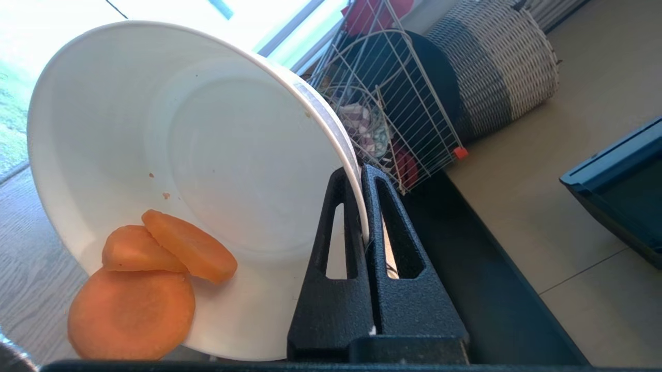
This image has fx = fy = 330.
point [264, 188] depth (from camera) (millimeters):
170
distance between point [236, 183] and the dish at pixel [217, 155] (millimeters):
17
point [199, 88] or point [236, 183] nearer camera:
point [199, 88]
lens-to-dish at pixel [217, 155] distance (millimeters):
166
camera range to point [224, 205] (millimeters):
178
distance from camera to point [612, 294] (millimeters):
614
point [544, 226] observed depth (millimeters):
770
